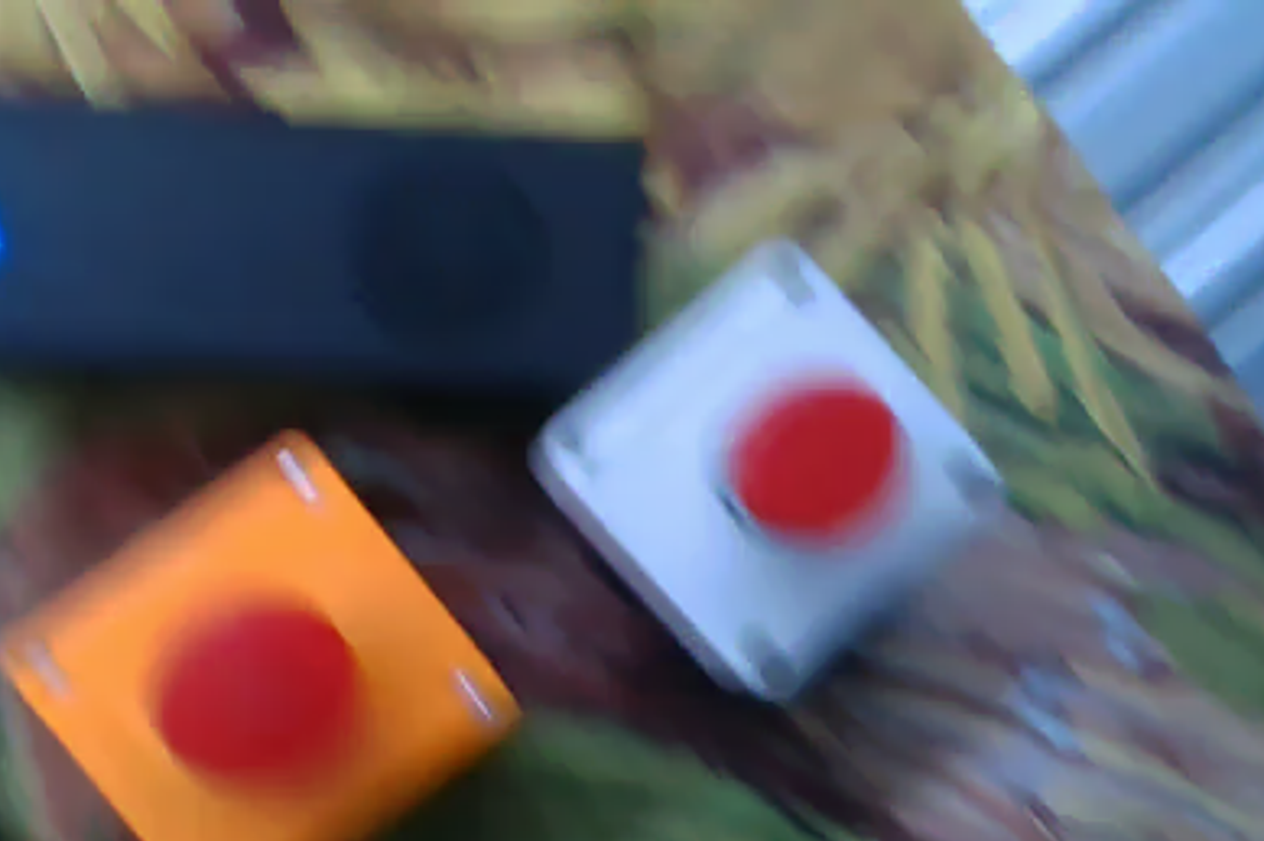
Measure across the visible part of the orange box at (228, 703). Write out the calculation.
Actual size ≈ 7.6 cm
Edges: (107, 797), (409, 565)
Size in the image = sqrt((409 - 107)^2 + (797 - 565)^2) = 381 px
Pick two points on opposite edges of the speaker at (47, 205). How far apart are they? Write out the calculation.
Actual size ≈ 5.3 cm
Edges: (40, 360), (53, 107)
Size in the image = sqrt((53 - 40)^2 + (360 - 107)^2) = 253 px
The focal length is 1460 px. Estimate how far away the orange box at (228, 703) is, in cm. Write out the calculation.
Distance = focal length * actual size / size in the image = 1460 * 7.6 / 381 = 29.1 cm
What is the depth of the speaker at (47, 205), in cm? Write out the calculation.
Distance = focal length * actual size / size in the image = 1460 * 5.3 / 253 = 30.6 cm
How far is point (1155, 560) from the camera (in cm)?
38.5
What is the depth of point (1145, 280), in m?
0.387
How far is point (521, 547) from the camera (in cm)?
36.9
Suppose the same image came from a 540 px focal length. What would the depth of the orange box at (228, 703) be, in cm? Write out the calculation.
Distance = focal length * actual size / size in the image = 540 * 7.6 / 381 = 10.8 cm
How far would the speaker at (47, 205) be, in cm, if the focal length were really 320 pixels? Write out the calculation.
Distance = focal length * actual size / size in the image = 320 * 5.3 / 253 = 6.7 cm
